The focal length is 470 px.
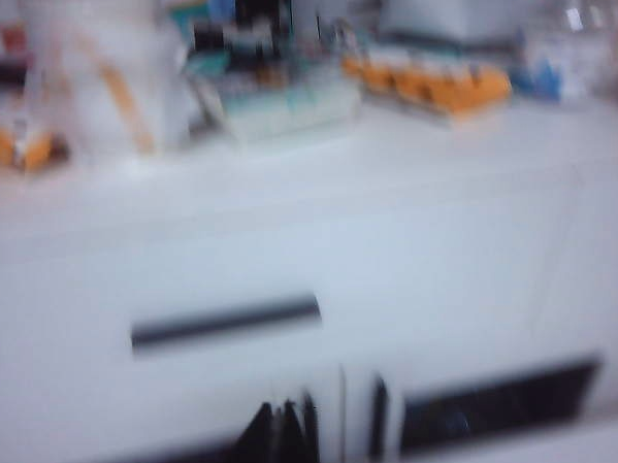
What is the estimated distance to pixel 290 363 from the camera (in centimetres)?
43.5

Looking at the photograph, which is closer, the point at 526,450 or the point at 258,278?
the point at 258,278

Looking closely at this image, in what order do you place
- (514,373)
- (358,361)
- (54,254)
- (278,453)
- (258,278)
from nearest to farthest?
(278,453) → (54,254) → (258,278) → (358,361) → (514,373)

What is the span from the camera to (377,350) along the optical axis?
451mm

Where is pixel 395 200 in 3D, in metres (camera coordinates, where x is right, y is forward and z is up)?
(0.067, 0.357, 0.024)

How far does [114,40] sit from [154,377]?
267 mm

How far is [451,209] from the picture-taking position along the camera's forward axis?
37.4 cm

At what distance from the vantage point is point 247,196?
0.334 meters

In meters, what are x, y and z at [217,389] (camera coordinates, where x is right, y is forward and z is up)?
(-0.084, 0.432, -0.145)

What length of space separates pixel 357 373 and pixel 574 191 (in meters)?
0.259

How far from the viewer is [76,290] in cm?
34.1

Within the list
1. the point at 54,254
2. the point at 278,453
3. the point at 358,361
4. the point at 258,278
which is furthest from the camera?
the point at 358,361

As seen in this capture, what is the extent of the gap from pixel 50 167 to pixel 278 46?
12.42 inches

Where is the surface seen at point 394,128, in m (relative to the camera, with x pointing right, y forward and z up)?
(0.079, 0.433, 0.096)

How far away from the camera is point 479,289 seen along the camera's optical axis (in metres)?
0.434

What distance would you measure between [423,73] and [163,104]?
23.1cm

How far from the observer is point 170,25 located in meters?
0.357

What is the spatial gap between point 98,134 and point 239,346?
8.03 inches

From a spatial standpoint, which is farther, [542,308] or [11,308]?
[542,308]

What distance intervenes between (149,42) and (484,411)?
1.731 ft

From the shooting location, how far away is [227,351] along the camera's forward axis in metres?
0.408

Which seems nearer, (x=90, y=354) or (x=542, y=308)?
(x=90, y=354)

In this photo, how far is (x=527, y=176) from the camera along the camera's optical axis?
37.2cm
